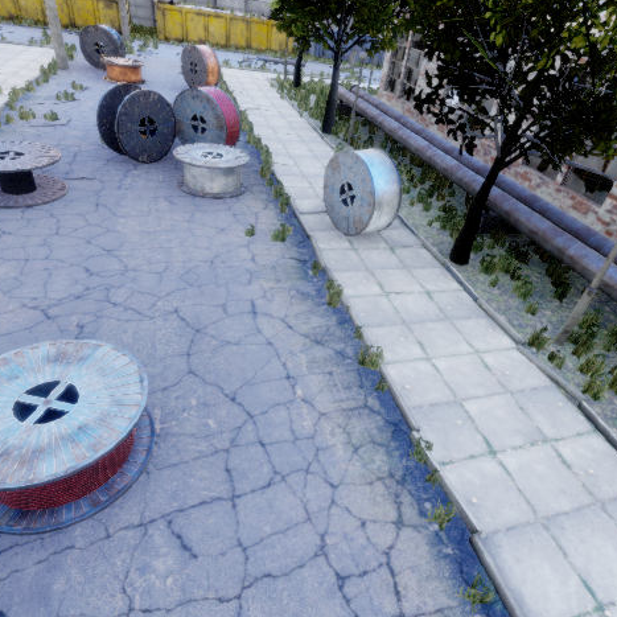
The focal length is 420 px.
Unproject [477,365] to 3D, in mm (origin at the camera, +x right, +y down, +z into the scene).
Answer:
(3070, 1027, 7473)

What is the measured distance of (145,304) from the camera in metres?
7.85

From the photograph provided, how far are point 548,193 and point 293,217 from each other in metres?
8.68

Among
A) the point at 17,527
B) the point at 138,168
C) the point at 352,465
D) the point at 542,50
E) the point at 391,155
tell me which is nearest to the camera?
the point at 17,527

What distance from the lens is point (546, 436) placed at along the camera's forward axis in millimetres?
6300

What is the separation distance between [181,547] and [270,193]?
10.2m

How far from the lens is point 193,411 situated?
603 centimetres

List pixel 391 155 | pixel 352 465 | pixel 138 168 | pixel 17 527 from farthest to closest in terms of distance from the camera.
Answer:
pixel 391 155
pixel 138 168
pixel 352 465
pixel 17 527

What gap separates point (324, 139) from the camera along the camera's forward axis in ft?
59.5

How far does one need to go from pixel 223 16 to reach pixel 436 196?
110ft

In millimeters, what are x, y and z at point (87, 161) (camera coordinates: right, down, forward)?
(-6554, -4382, 13038)

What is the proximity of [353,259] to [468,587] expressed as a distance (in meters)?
7.12

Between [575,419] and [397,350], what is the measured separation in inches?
121

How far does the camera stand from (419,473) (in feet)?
18.3

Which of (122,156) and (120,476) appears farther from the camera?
(122,156)

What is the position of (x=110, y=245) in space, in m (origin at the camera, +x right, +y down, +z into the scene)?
(-4.24, -1.36, 9.37)

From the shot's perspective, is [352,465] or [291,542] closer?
[291,542]

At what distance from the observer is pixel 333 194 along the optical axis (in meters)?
11.1

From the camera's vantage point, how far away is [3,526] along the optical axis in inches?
179

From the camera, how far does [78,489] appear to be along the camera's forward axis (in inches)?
186

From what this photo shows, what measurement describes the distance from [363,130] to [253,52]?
23170mm

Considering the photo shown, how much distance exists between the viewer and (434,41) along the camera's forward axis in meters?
8.25

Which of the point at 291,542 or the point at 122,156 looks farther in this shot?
the point at 122,156
